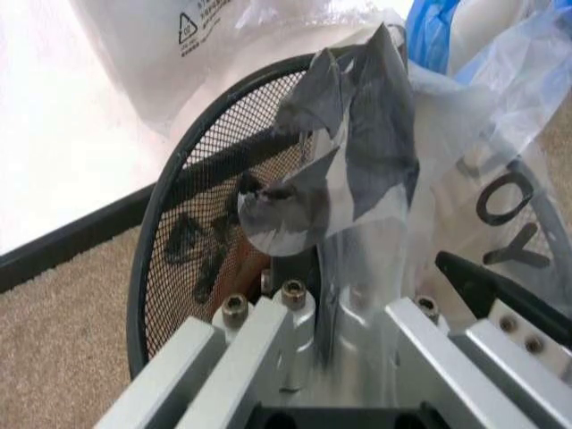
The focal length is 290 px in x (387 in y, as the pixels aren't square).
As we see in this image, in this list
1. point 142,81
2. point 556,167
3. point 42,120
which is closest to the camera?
point 142,81

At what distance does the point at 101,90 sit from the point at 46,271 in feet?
0.800

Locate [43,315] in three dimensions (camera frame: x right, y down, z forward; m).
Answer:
(-0.322, 0.099, 0.383)

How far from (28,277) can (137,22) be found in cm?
35.9

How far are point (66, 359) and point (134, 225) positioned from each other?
151mm

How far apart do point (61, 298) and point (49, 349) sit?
0.166 feet

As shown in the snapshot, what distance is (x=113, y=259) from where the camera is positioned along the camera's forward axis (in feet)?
1.360

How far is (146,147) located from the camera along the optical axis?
0.357 m

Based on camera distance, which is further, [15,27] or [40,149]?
[40,149]

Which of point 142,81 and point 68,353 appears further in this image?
point 68,353

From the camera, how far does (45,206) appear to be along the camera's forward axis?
1.123 feet

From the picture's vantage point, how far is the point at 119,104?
30.4 cm

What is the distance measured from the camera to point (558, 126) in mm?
545

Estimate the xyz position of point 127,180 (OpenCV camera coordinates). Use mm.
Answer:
(-204, -35, 375)

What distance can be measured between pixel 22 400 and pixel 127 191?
0.221 m

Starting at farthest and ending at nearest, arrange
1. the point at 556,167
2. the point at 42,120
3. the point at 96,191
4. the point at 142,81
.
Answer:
1. the point at 556,167
2. the point at 96,191
3. the point at 42,120
4. the point at 142,81

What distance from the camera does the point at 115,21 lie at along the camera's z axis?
187 millimetres

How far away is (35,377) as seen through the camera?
35.7 cm

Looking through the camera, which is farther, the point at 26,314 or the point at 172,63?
the point at 26,314

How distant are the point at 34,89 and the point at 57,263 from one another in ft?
0.721

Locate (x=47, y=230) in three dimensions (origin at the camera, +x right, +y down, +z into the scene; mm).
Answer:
(-301, 13, 365)

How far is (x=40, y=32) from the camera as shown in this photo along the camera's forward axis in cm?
23.4

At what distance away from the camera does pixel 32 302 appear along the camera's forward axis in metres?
0.389
